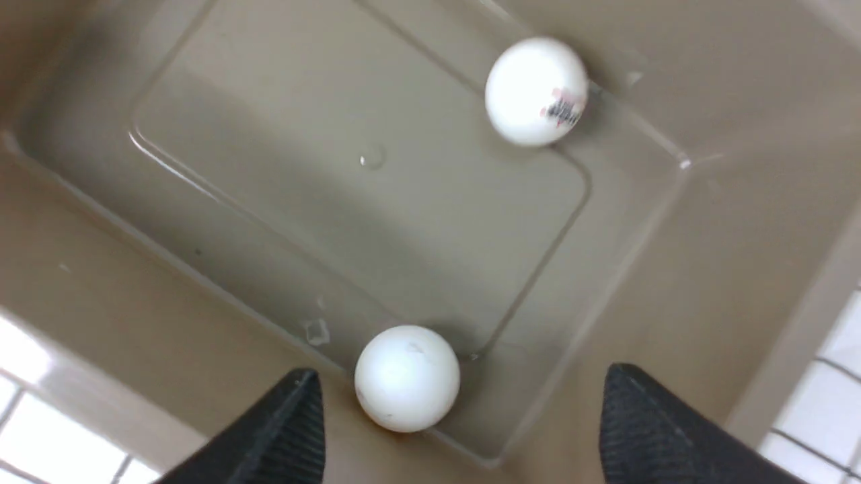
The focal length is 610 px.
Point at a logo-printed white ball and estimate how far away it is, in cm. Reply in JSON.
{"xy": [535, 91], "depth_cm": 23.1}
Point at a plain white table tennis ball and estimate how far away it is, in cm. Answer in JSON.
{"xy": [407, 379], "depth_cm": 21.8}
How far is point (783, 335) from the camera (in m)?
0.186
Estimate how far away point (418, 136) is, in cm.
25.4
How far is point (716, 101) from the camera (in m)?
0.248
